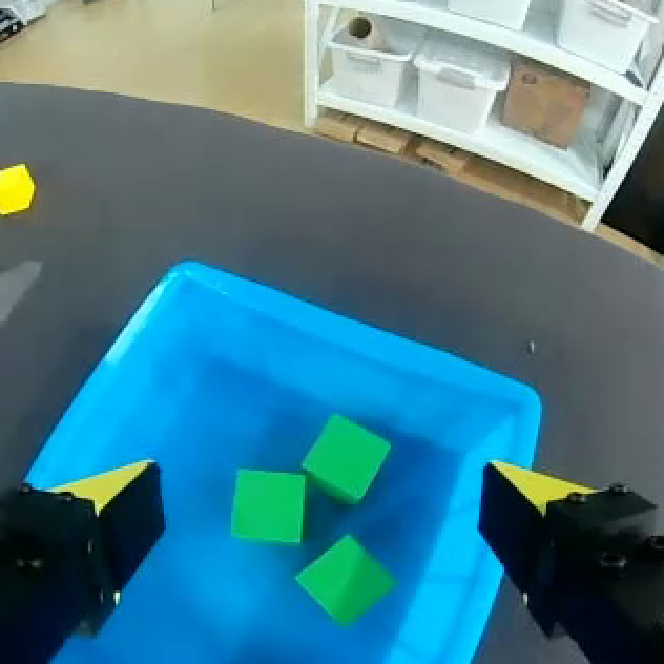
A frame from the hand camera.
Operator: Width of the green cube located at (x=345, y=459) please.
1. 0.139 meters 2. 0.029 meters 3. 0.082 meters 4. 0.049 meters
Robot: 2
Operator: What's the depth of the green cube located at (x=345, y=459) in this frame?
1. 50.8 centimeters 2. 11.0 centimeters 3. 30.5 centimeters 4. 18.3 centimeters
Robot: 4
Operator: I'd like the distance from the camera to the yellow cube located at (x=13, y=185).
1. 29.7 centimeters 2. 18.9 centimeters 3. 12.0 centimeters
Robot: 1
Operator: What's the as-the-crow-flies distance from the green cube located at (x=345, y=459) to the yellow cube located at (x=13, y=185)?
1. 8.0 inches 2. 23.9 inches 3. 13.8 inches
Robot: 3
